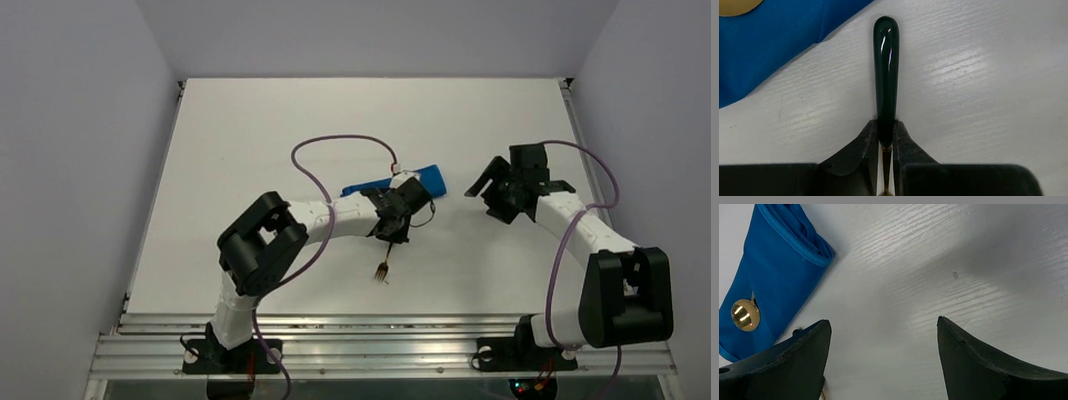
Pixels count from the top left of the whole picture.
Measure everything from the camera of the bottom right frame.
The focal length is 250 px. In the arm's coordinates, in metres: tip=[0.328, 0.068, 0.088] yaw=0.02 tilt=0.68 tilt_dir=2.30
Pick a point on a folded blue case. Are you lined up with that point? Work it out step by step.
Folded blue case: at (768, 265)
Going straight down, the gripper lands at: (922, 288)
Offset right in the image: about -0.142 m
Offset up in the image: about 0.013 m
Image right, in the arm's axes = (cos(yaw), sin(yaw)) = (cos(0.02), sin(0.02)) = (1.000, 0.020)
Image up, in the arm's axes = (-sin(yaw), cos(yaw)) = (-0.020, 1.000)
Move = offset right * image right + offset up * image up = -0.142 * (1.000, 0.020) + 0.013 * (-0.020, 1.000) = (-0.142, 0.010) m
Target = tip + move = (0.328, 0.068) + (-0.142, 0.010) = (0.186, 0.078) m
Distance to move = sqrt((-0.142)^2 + 0.010^2) = 0.142 m
Lined up (within 0.02 m)? 0.142 >= 0.02, so no
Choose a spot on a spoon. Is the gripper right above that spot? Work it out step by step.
Spoon: at (744, 314)
Going straight down, the gripper lands at: (922, 288)
Offset right in the image: about -0.214 m
Offset up in the image: about -0.058 m
Image right, in the arm's axes = (cos(yaw), sin(yaw)) = (cos(0.02), sin(0.02)) = (1.000, 0.020)
Image up, in the arm's axes = (-sin(yaw), cos(yaw)) = (-0.020, 1.000)
Move = offset right * image right + offset up * image up = -0.214 * (1.000, 0.020) + (-0.058) * (-0.020, 1.000) = (-0.213, -0.062) m
Target = tip + move = (0.328, 0.068) + (-0.213, -0.062) = (0.115, 0.006) m
Distance to move = sqrt((-0.213)^2 + (-0.062)^2) = 0.222 m
Lined up (within 0.02 m)? 0.222 >= 0.02, so no
